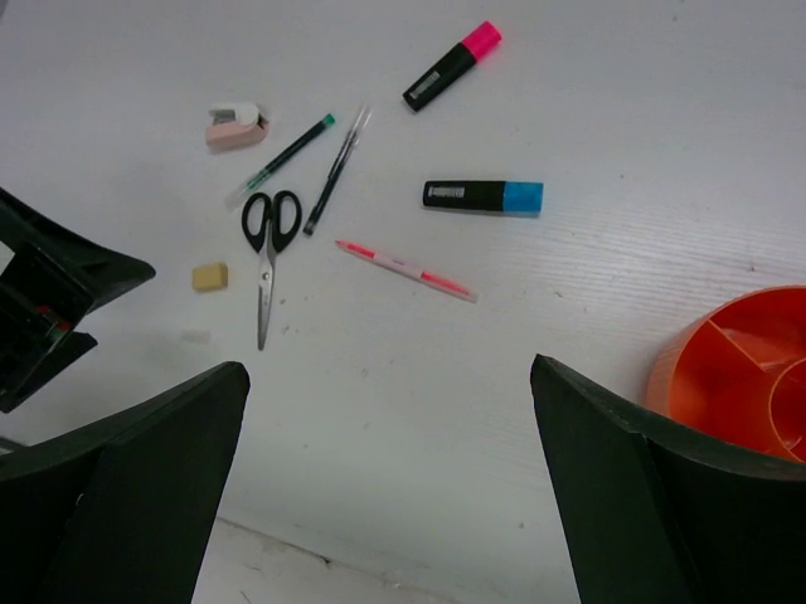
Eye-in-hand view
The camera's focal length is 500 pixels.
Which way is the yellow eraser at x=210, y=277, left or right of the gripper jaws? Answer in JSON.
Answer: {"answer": "left"}
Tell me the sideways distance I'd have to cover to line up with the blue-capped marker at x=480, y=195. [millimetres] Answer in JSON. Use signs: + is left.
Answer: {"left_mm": -71}
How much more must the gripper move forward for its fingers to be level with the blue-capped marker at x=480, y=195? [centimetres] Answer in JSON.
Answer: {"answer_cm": 27}
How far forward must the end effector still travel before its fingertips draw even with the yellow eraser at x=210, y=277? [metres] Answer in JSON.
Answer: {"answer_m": 0.25}
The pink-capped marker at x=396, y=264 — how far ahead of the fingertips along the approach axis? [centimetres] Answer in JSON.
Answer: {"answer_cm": 23}
